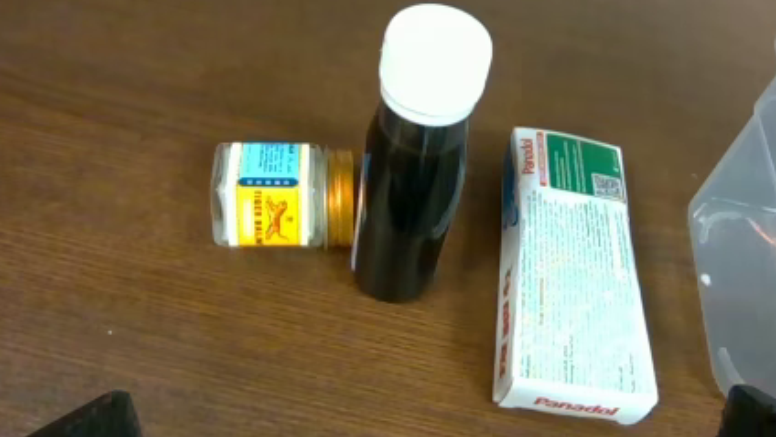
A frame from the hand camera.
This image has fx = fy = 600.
### For a 2.1 centimetres opening, is the green label at (582,161) narrow enough? Reply YES or NO.
NO.

### Estimate the distance that separates the small yellow-labelled jar at (280,183) and the white cap at (436,52).
I'd say 8.2 centimetres.

### I'm about to grab the white cap at (436,52). How wide is it?
About 2.9 centimetres.

### Tell me the distance between the camera and the green label at (582,161).
26.0 centimetres or so.

